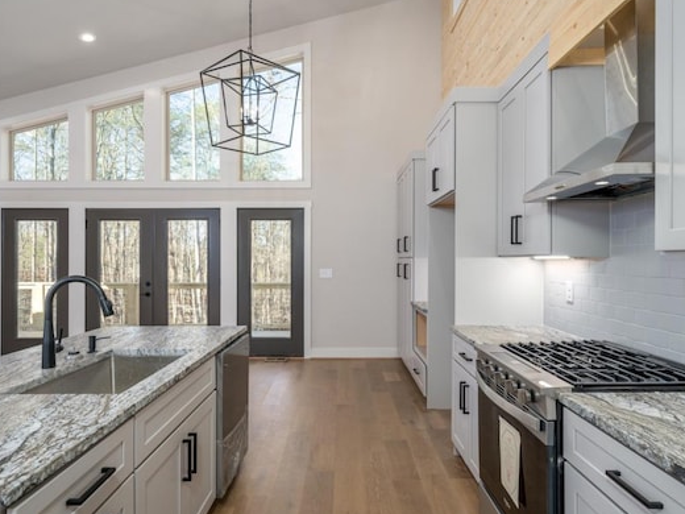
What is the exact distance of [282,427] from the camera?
3.29 metres

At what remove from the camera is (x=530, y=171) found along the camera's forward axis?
2.38m

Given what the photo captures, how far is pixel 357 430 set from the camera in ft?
10.7

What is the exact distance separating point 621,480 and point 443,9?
18.3 ft

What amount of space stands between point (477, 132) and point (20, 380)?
2.80 metres

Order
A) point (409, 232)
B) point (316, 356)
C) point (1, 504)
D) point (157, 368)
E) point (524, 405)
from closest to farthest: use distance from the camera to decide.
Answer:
point (1, 504) → point (524, 405) → point (157, 368) → point (409, 232) → point (316, 356)

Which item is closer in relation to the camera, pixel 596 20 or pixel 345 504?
pixel 596 20

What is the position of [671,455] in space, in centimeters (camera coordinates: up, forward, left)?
(-45, 95, -75)

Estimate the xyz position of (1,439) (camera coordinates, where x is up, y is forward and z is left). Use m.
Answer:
(-0.43, 0.98, 0.81)

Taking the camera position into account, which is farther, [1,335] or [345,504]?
[1,335]

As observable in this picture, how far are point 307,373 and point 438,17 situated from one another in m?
4.82

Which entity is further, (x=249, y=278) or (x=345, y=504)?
(x=249, y=278)

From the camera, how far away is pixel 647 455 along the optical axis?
101 centimetres

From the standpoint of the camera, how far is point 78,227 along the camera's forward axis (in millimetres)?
5652

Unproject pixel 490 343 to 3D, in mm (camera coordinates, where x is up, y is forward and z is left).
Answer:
(-459, 2227, -785)

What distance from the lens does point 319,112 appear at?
5583 mm

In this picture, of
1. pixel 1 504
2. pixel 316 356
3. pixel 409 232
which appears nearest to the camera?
pixel 1 504

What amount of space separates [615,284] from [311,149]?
4.18 metres

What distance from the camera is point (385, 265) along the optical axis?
554 centimetres

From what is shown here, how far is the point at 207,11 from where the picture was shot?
4746 mm

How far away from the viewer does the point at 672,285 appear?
1.75 meters

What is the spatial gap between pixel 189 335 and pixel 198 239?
11.6ft

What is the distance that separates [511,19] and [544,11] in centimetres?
55
